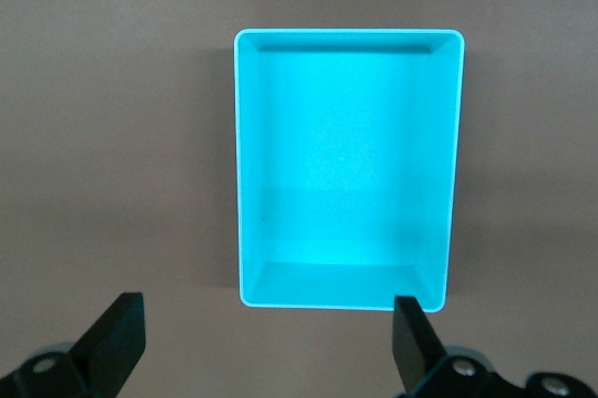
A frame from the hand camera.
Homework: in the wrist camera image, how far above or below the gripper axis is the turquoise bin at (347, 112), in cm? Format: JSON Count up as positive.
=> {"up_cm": 6.3}
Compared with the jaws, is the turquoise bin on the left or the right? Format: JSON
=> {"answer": "right"}
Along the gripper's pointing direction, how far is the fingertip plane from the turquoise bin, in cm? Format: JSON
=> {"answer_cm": 40.1}
